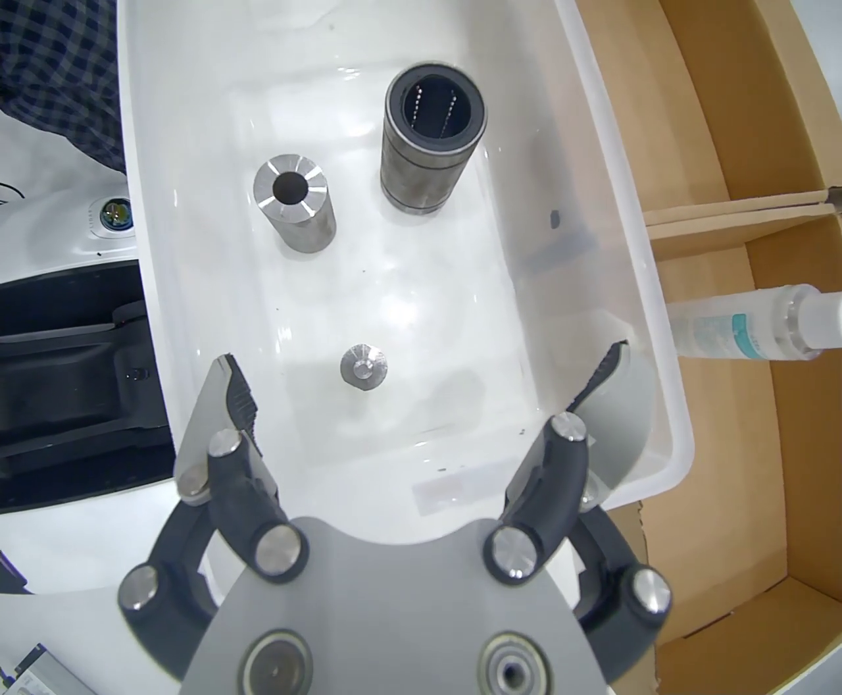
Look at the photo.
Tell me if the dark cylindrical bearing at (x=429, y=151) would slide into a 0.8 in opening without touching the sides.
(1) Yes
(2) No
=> (2)
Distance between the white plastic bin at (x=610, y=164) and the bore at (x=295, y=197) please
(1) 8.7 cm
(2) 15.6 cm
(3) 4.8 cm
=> (2)
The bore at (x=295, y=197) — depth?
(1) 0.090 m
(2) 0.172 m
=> (2)
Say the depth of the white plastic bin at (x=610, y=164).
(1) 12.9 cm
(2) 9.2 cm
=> (1)
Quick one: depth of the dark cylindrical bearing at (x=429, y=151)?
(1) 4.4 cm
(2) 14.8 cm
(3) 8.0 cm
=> (2)
